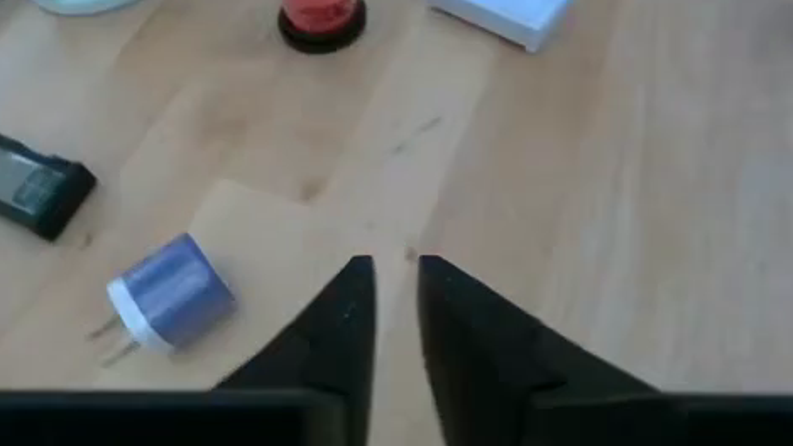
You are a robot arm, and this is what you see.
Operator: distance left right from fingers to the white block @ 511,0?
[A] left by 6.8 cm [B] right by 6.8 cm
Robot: B
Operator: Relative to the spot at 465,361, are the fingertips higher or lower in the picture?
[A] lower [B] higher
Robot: B
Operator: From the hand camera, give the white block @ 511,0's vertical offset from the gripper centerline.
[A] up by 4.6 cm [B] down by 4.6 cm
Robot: A
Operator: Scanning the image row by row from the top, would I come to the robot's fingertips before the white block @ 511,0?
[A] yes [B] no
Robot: B
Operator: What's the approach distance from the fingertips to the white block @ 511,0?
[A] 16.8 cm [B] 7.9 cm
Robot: A
